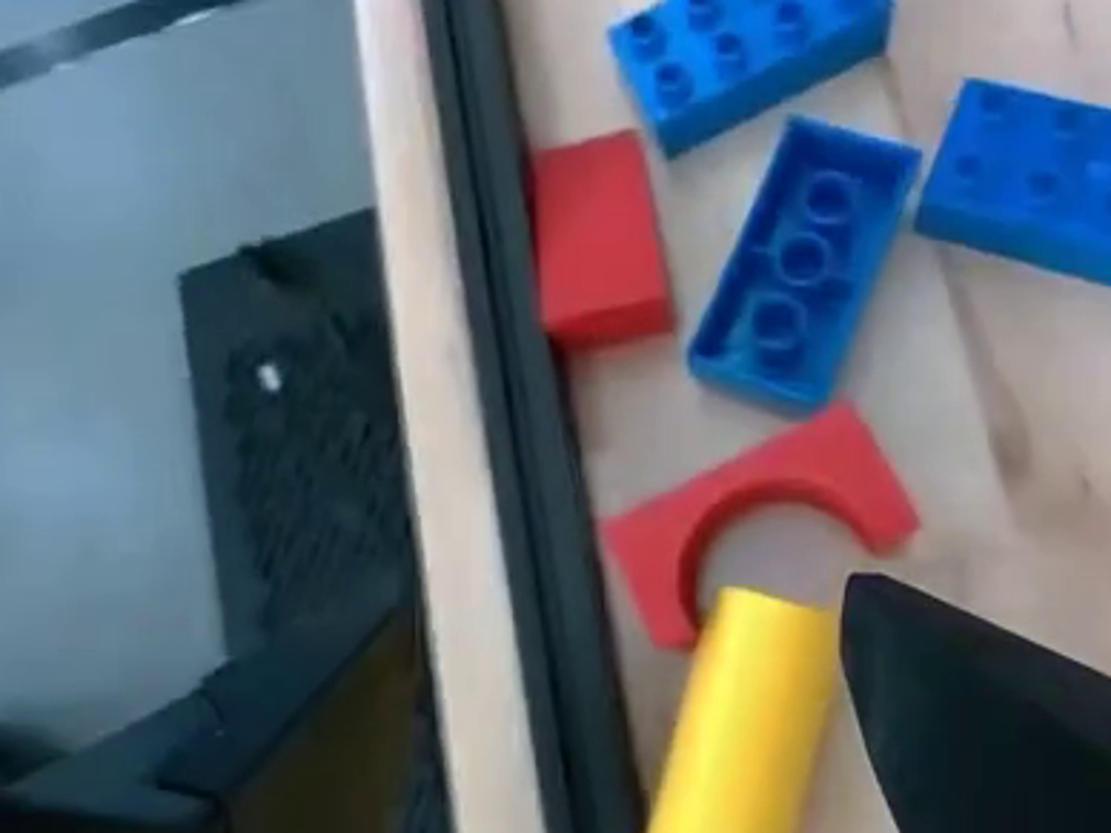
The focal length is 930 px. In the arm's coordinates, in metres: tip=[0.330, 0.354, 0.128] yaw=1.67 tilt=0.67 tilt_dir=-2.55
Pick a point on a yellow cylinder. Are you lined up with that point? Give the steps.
Yellow cylinder: at (731, 739)
Spot straight below the gripper: (747, 629)
Gap right in the picture ≈ -0.004 m
Gap up in the picture ≈ -0.022 m
Picture right, in the arm's axes = (cos(yaw), sin(yaw)) = (cos(1.67), sin(1.67)) = (-0.099, 0.995)
Picture up, in the arm's axes = (-sin(yaw), cos(yaw)) = (-0.995, -0.099)
Move = gap right × picture right + gap up × picture up = -0.004 × (-0.099, 0.995) + (-0.022) × (-0.995, -0.099) = (0.022, -0.002) m
Target = tip + move = (0.330, 0.354) + (0.022, -0.002) = (0.352, 0.352) m
Distance to move = √(0.022² + (-0.002)²) = 0.022 m
Lined up (within 0.02 m)? 0.022 ≥ 0.02, so no
